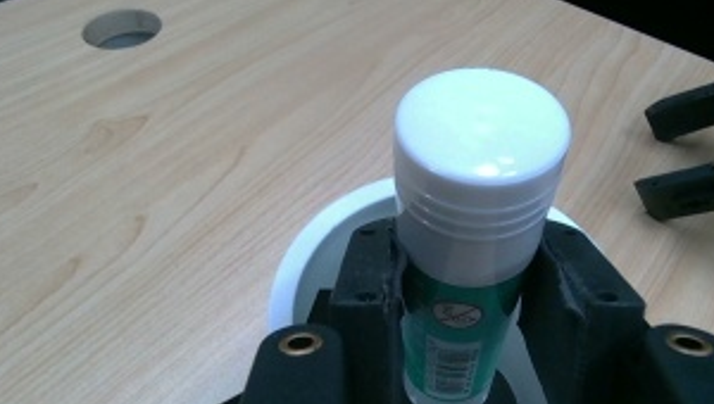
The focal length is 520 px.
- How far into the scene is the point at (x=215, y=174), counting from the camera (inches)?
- Approximately 11.1in.
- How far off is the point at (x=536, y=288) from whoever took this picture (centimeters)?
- I'd estimate 9.1cm.
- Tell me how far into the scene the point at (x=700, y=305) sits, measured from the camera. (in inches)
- Around 8.7in.
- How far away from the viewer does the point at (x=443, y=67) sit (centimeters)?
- Depth: 34.3cm.
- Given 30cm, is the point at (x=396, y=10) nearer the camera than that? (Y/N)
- N
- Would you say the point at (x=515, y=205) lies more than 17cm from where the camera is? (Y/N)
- N
